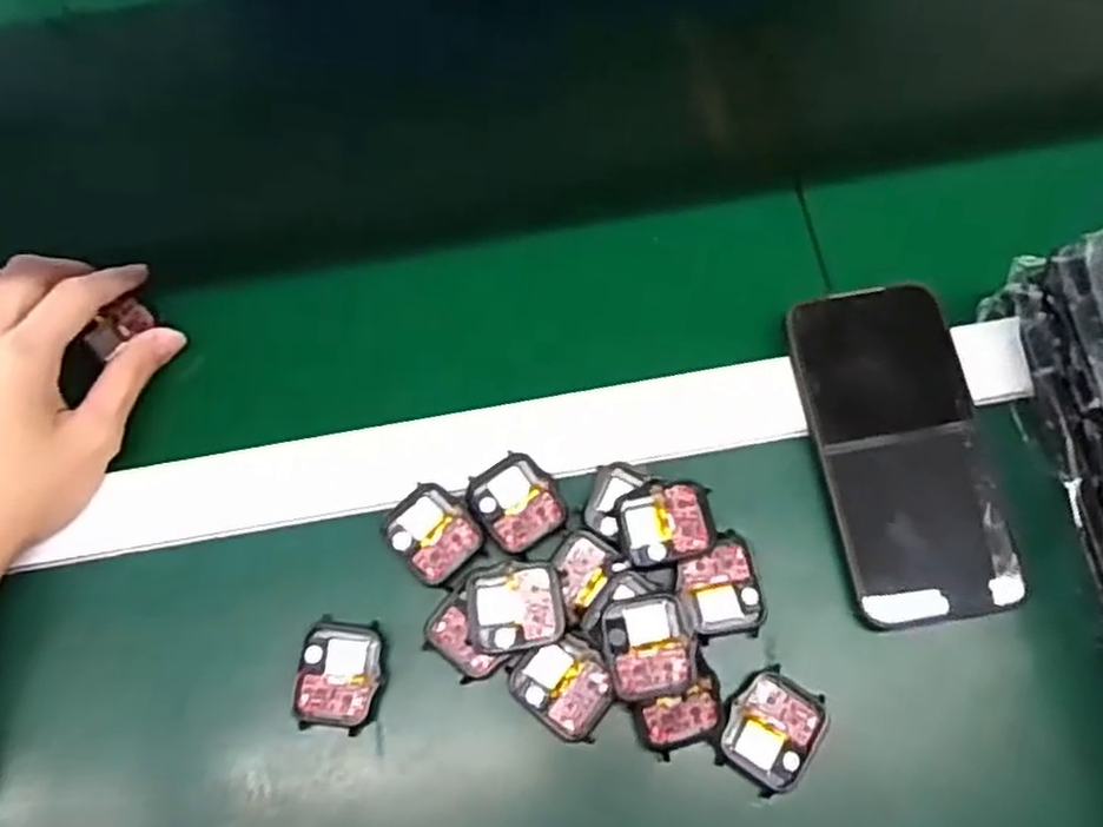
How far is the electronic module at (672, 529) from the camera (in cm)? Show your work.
Opposite edges: (618, 524), (714, 524)
Actual size ≈ 4.5 cm
Size in the image = 714 − 618 = 96 px
Focal length ≈ 860 px
Depth = focal length × actual size ÷ size in the image = 860 × 4.5 ÷ 96 = 40.3 cm
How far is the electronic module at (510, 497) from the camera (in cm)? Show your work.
Opposite edges: (492, 465), (542, 540)
Actual size ≈ 4.3 cm
Size in the image = √((542 − 492)² + (540 − 465)²) = 90 px
Depth = focal length × actual size ÷ size in the image = 860 × 4.3 ÷ 90 = 41.1 cm
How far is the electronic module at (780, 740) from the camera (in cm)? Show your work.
Opposite edges: (823, 696), (762, 793)
Actual size ≈ 5.0 cm
Size in the image = √((823 − 762)² + (793 − 696)²) = 115 px
Depth = focal length × actual size ÷ size in the image = 860 × 5.0 ÷ 115 = 37.4 cm
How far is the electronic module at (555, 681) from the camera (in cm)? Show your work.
Opposite edges: (520, 657), (596, 726)
Actual size ≈ 4.5 cm
Size in the image = √((596 − 520)² + (726 − 657)²) = 103 px
Depth = focal length × actual size ÷ size in the image = 860 × 4.5 ÷ 103 = 37.6 cm
